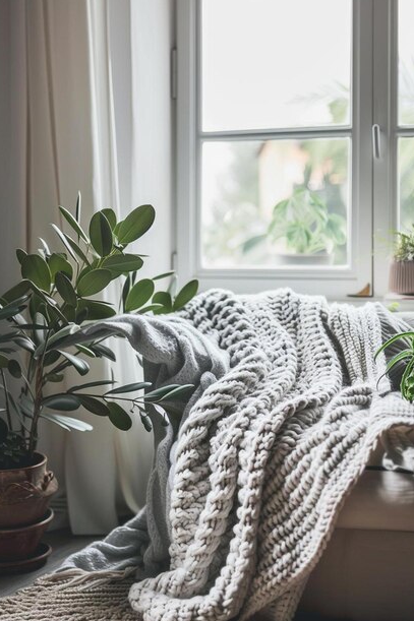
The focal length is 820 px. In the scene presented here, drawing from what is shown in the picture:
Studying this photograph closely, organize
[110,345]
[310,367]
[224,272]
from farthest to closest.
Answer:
[224,272], [110,345], [310,367]

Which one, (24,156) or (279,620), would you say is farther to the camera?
(24,156)

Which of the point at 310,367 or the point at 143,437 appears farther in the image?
the point at 143,437

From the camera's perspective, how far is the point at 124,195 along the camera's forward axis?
8.56 ft

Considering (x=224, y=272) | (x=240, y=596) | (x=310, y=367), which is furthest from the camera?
(x=224, y=272)

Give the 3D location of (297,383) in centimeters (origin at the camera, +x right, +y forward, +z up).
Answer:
(22, 203, -18)

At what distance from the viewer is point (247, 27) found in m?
2.86

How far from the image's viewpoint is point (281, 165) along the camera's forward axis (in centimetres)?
284

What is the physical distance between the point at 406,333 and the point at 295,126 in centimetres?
119

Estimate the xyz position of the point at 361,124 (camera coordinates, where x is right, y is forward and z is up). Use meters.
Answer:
(0.51, 2.73, 0.62)

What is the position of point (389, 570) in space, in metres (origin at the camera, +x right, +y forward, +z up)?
(0.36, 1.62, -0.51)

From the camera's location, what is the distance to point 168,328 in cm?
198

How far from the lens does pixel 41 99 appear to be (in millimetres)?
2404

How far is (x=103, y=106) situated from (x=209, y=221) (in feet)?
2.05

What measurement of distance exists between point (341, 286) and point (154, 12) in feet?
3.60

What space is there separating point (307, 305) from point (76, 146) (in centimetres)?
81

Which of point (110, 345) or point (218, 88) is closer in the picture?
point (110, 345)

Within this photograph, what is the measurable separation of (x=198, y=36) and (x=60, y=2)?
63 cm

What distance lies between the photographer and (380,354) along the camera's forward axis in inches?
82.8

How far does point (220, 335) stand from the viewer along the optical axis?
2.17m

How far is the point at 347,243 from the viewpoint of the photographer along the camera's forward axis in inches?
110

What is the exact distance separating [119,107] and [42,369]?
3.17ft

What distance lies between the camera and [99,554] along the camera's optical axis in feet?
6.67
